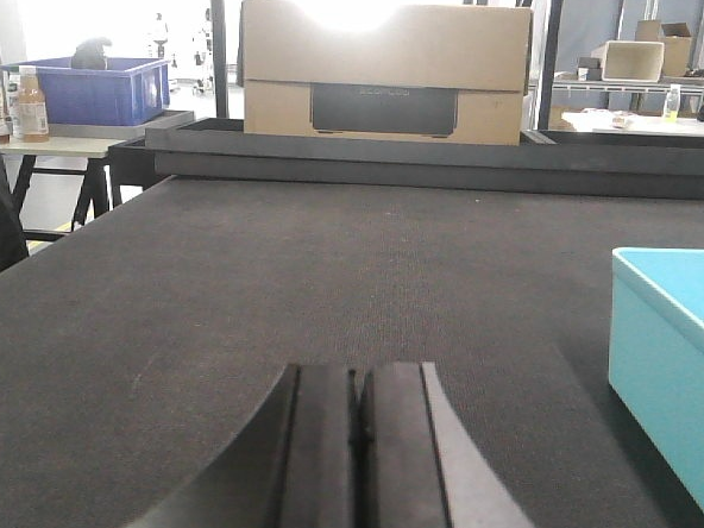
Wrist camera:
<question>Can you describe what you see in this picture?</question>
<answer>A gripper reaches over a mostly empty dark tabletop with a light-blue container at the right edge, while a large cardboard box, a blue crate, bottles and shelving stand in the workshop-like background.</answer>
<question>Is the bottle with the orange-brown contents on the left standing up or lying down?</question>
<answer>Standing upright</answer>
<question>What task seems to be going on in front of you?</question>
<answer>No clear task is under way; the gripper is just over a mostly bare dark table.</answer>
<question>Need to know the nearer one: the drink bottle @ (32, 105) or the low dark rail @ (457, 158). Tell me briefly.</question>
<answer>The low dark rail.</answer>
